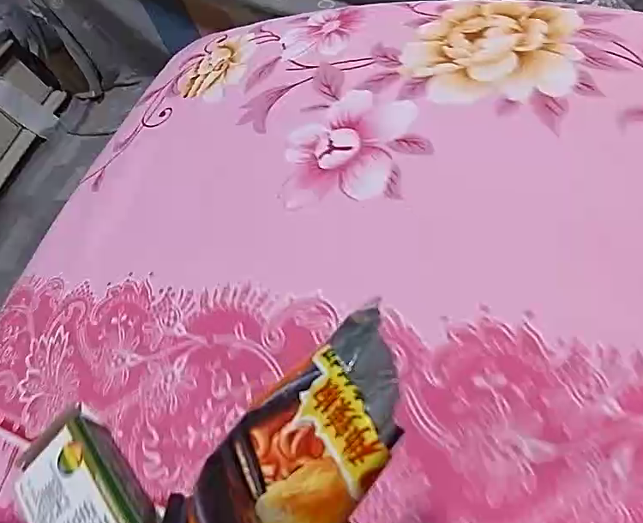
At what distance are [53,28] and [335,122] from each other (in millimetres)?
1941

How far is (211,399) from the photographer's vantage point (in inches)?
11.77

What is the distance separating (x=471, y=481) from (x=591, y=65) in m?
0.30

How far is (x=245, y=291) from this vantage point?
1.095 feet

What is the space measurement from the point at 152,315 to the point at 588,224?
28.8cm

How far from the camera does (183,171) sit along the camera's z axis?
17.22 inches

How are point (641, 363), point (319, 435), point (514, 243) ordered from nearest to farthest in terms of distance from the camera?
1. point (319, 435)
2. point (641, 363)
3. point (514, 243)

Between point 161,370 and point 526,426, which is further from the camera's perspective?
point 161,370

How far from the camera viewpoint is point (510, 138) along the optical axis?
321 mm

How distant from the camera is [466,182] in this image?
0.32m

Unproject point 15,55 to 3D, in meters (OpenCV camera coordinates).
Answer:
(-1.295, -1.009, 1.956)

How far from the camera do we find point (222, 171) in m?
0.41

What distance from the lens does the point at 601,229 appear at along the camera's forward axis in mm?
263

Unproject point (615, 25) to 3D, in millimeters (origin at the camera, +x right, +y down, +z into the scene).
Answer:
(237, -201, 345)

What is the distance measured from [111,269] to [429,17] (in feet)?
1.15

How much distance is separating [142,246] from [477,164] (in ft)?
0.85

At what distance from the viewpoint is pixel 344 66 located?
429mm

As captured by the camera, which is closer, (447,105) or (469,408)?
(469,408)

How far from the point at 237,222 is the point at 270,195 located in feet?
0.10

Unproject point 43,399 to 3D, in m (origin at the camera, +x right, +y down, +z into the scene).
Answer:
(-0.215, 0.101, 0.357)

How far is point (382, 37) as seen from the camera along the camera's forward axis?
435 mm

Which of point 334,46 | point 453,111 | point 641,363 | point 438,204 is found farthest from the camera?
point 334,46
